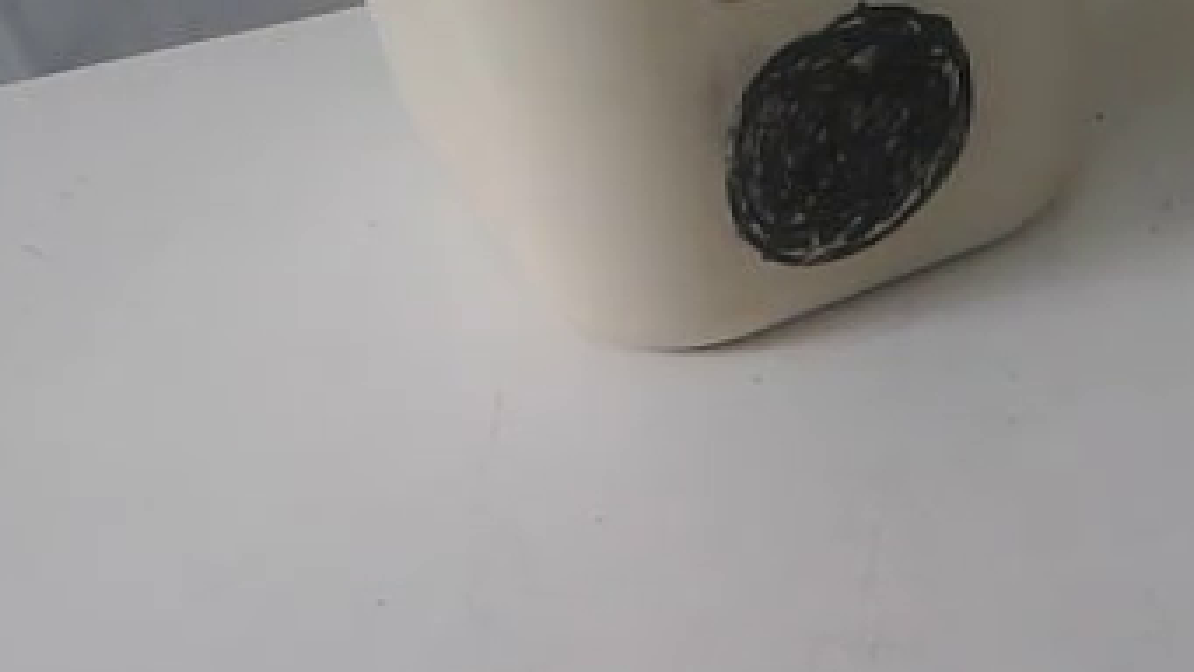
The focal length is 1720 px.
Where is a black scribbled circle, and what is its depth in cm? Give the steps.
Position in the image: (852, 120)
Opposite edges: (730, 200), (967, 70)
Size in pixels = sqrt((967 - 730)^2 + (200 - 70)^2) = 270 px
Actual size: about 6.8 cm
Depth = focal length * actual size / size in pixels = 1720 * 6.8 / 270 = 43.3 cm
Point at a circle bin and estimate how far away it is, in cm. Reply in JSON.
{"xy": [712, 134], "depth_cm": 41.7}
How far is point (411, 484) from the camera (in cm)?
44.4
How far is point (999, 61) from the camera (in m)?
0.439
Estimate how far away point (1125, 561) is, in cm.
37.6
